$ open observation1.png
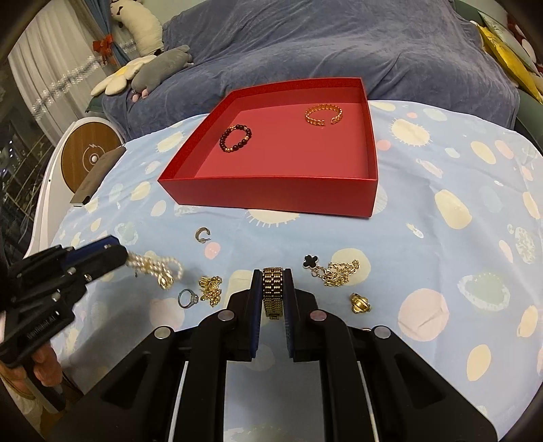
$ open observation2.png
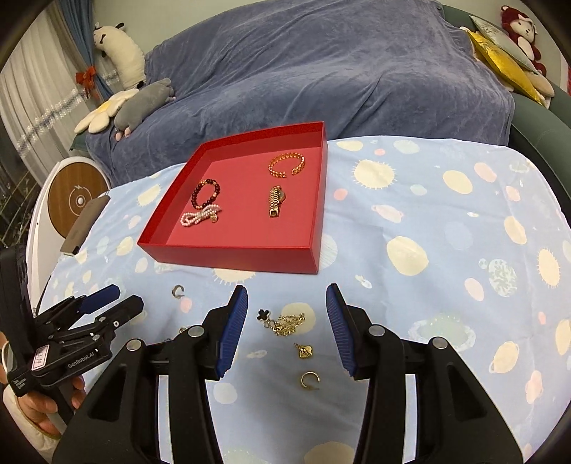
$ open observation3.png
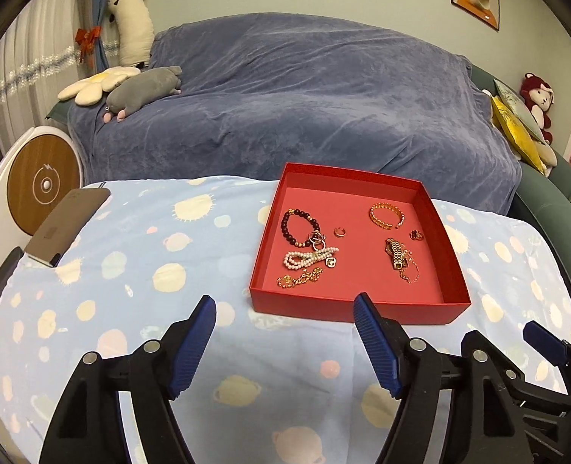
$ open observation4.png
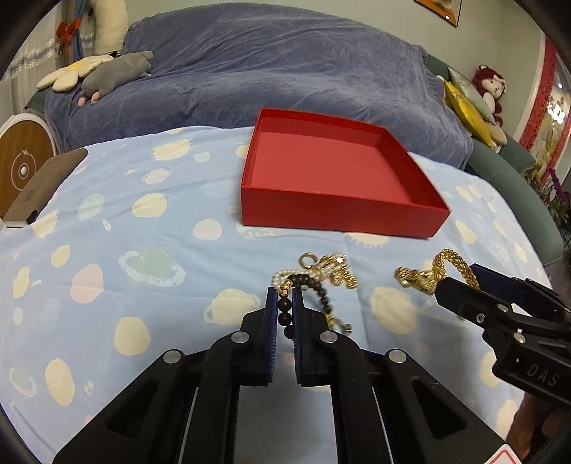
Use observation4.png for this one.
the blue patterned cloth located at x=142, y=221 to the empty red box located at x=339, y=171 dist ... 27.2 centimetres
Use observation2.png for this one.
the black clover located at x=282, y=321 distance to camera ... 20.2 centimetres
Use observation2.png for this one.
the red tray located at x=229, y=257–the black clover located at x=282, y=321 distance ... 8.6 centimetres
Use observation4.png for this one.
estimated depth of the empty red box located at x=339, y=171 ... 31.2 centimetres
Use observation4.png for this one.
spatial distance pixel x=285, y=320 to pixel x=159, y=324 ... 10.4 centimetres
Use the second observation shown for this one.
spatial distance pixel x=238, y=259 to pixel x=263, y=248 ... 4.4 centimetres
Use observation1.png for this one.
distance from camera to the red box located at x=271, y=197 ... 19.5 centimetres
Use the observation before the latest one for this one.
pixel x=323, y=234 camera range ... 32.8 centimetres
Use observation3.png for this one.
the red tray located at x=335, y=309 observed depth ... 21.4 centimetres
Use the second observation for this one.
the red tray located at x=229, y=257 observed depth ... 22.5 centimetres
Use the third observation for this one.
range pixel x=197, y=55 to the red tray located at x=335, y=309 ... 149.2 centimetres
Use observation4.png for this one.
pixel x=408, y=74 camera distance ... 94.0 centimetres
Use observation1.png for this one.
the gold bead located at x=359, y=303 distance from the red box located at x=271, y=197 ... 12.2 centimetres
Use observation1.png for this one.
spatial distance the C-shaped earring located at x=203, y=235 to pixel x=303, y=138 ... 18.2 centimetres
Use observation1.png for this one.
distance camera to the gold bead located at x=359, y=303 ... 14.5 centimetres
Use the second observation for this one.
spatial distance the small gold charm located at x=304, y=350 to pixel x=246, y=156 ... 34.4 centimetres
